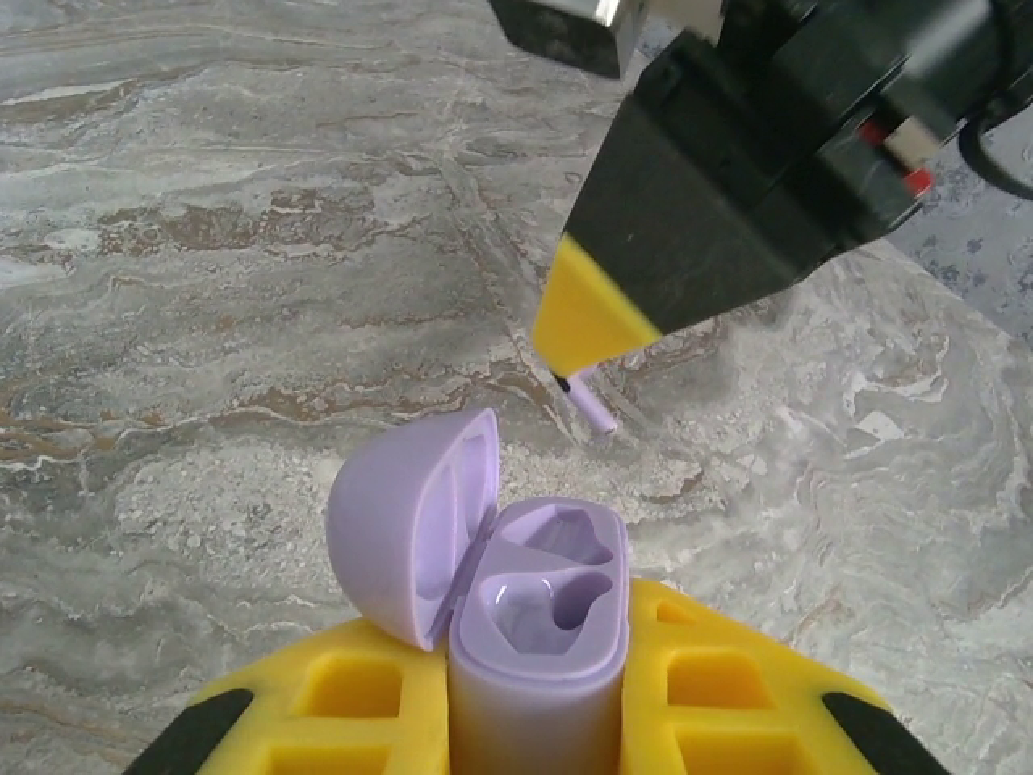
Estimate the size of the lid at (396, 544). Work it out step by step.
True size ≈ 2.9 cm
Edges: (369, 618), (446, 414)
Apparent size = √((446 - 369)² + (618 - 414)²) = 218 px
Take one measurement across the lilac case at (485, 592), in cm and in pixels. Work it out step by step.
True size ≈ 3.4 cm
Edges: (346, 592), (628, 592)
Apparent size = 628 - 346 = 282 px
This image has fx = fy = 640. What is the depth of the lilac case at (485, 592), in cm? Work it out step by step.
Distance = focal length · true size / apparent size = 640 · 3.4 / 282 = 7.7 cm
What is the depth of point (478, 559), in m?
0.087
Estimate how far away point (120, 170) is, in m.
0.274
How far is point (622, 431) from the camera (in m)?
0.289
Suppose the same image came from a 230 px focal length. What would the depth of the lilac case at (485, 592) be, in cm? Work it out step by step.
Distance = focal length · true size / apparent size = 230 · 3.4 / 282 = 2.8 cm
